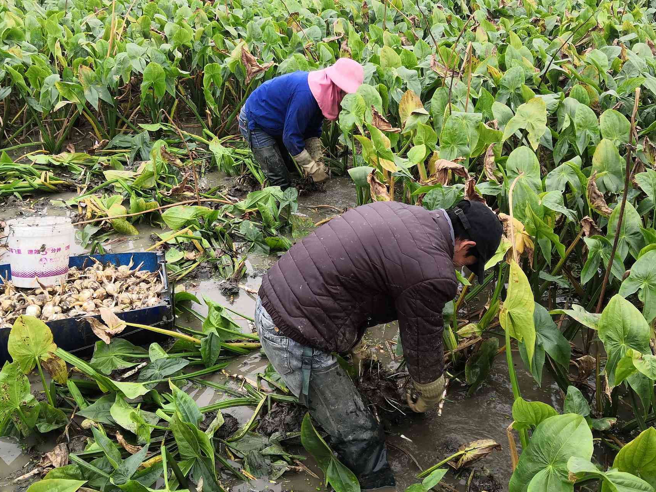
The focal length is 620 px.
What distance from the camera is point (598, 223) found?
315cm

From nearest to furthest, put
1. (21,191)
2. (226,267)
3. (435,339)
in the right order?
(435,339)
(226,267)
(21,191)

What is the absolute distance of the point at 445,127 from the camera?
3183 mm

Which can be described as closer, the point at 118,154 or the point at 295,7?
the point at 118,154

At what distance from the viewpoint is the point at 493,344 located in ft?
9.12

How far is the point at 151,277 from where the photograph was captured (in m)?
3.31

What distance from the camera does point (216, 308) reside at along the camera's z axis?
3120 mm

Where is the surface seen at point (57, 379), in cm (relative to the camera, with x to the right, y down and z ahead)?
(-110, 54, 247)

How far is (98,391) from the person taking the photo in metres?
2.70

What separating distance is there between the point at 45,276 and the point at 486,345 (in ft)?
7.34

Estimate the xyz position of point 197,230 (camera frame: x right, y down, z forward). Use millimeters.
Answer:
(-855, -99, 3998)

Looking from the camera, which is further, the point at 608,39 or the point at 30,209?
the point at 608,39

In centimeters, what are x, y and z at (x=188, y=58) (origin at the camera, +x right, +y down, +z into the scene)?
(-131, -177, 576)

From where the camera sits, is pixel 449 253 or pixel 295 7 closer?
pixel 449 253

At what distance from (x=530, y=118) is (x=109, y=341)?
224 centimetres

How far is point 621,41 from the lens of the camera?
4.94 metres

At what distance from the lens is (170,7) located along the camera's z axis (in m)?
6.47

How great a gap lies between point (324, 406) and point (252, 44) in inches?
157

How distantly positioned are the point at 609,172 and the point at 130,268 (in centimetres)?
252

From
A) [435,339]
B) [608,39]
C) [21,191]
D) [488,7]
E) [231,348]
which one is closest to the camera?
[435,339]

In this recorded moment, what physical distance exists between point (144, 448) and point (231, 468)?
37 centimetres

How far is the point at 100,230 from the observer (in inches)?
161

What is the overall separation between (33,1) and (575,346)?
6.53 metres
